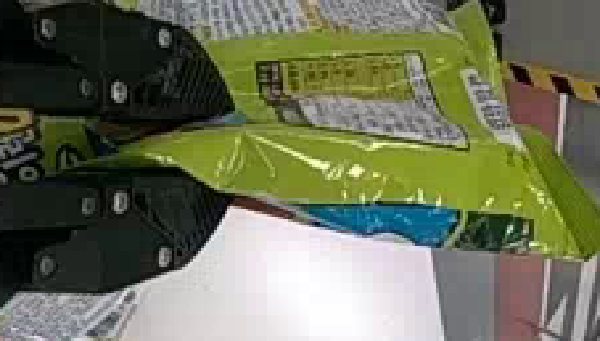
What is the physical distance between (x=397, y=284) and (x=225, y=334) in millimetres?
307

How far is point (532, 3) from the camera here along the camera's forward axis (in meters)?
2.058

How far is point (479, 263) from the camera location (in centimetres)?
301.9

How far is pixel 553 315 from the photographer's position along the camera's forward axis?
482.5 centimetres

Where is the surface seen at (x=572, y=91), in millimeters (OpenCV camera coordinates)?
(1083, -316, 2133)

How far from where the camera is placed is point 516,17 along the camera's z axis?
213.8cm

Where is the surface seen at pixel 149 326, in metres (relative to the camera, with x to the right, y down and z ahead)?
(-0.115, 0.122, 0.488)

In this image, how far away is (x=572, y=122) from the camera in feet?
11.464

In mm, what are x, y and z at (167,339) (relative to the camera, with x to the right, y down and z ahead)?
(-104, 138, 507)

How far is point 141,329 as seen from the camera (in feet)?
1.594

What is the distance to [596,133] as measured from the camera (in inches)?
160.12

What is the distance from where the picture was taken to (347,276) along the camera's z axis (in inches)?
26.60

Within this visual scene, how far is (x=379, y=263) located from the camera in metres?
0.723
